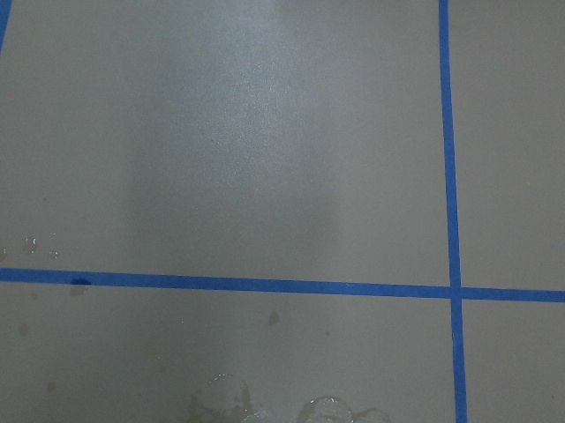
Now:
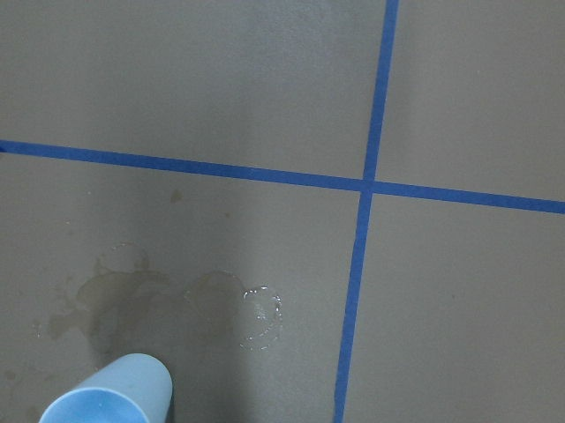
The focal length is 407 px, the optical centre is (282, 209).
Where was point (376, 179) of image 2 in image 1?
[463, 285]
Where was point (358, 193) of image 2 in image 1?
[448, 300]
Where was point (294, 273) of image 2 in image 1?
[400, 390]
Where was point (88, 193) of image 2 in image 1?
[180, 322]
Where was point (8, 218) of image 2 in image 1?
[89, 358]
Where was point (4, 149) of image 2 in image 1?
[89, 281]
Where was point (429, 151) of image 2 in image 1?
[504, 255]
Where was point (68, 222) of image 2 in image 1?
[158, 357]
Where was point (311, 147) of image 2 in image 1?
[399, 259]
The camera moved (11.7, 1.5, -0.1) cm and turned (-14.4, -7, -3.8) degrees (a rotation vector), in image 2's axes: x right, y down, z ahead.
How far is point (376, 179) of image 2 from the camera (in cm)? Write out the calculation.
Same point in image 1: (463, 285)
Lens distortion: small
Corrected for the turn = (463, 285) rotated by (14.4, 7, 3.8) degrees = (520, 197)
Disparity in x = 520 - 376 = 144 px
Pixels from centre = 520 - 282 = 238 px
Depth = (focal length * move right - pixels from centre * move ahead) / disparity = (407 * 11.7 - 238 * (-0.1)) / 144 = (4761.9 - (-23.8)) / 144 = 4785.7 / 144 = 33.2 cm
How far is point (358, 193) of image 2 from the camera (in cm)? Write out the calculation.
Same point in image 1: (448, 300)
Lens distortion: small
Corrected for the turn = (448, 300) rotated by (14.4, 7, 3.8) degrees = (500, 211)
Disparity in x = 500 - 358 = 142 px
Pixels from centre = 500 - 282 = 218 px
Depth = (focal length * move right - pixels from centre * move ahead) / disparity = (407 * 11.7 - 218 * (-0.1)) / 142 = (4761.9 - (-21.8)) / 142 = 4783.7 / 142 = 33.7 cm
